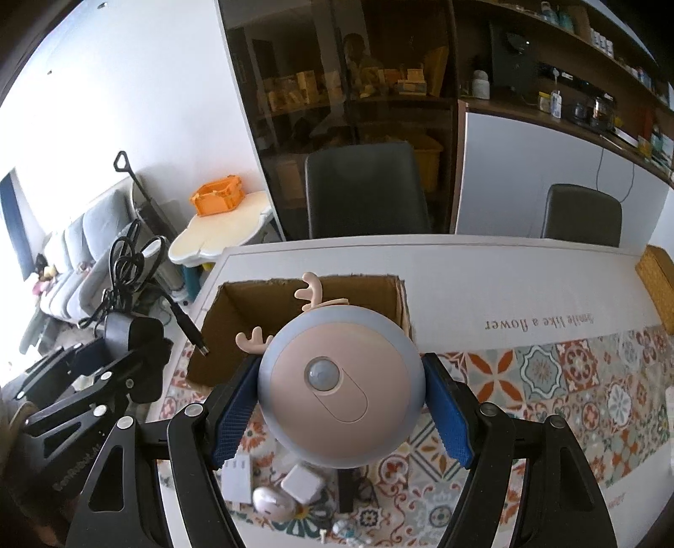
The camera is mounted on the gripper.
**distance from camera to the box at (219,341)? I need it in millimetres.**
306 mm.

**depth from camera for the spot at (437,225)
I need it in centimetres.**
129.8 cm.

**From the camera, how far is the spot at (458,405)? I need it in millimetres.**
72 mm.

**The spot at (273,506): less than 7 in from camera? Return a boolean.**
False

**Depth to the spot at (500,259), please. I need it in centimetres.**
48.3 cm.

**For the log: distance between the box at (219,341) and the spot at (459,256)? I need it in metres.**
0.472 m.

